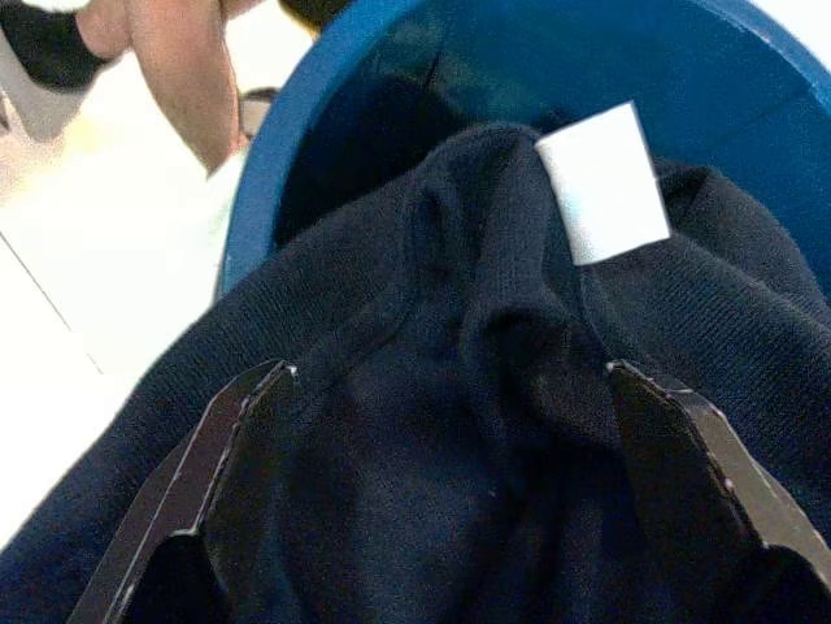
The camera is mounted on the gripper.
Operator: Is the white label narrower than 10 mm or not?
Robot: No
Operator: If the navy garment at [451, 488] were picked up and set down at the white label, which way would it have moved across the image: left or right?
Robot: Right
Operator: In the picture, does the path from the white label to the navy garment at [451, 488] go down or up?
Robot: Down
